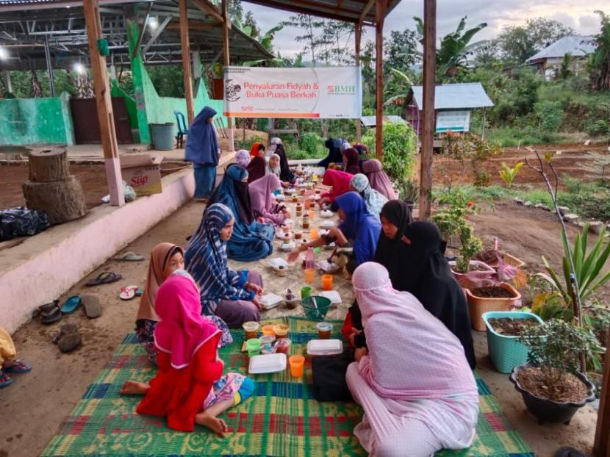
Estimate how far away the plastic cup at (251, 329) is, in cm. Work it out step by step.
Opposite edges: (250, 321), (250, 338)
Real size: about 13.4 cm
Apparent size = 338 - 321 = 17 px
Focal length: about 430 px
Depth = focal length * real size / apparent size = 430 * 13.4 / 17 = 338.9 cm
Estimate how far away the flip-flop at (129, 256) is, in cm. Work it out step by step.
Opposite edges: (114, 257), (144, 257)
Real size: about 36.8 cm
Apparent size = 144 - 114 = 30 px
Depth = focal length * real size / apparent size = 430 * 36.8 / 30 = 527.5 cm
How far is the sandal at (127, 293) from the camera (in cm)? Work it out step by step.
Opposite edges: (118, 297), (138, 288)
Real size: about 22.0 cm
Apparent size = sqrt((138 - 118)^2 + (297 - 288)^2) = 22 px
Depth = focal length * real size / apparent size = 430 * 22.0 / 22 = 430.0 cm
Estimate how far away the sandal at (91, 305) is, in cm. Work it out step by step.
Opposite edges: (91, 294), (91, 319)
Real size: about 22.7 cm
Apparent size = 319 - 294 = 25 px
Depth = focal length * real size / apparent size = 430 * 22.7 / 25 = 390.4 cm
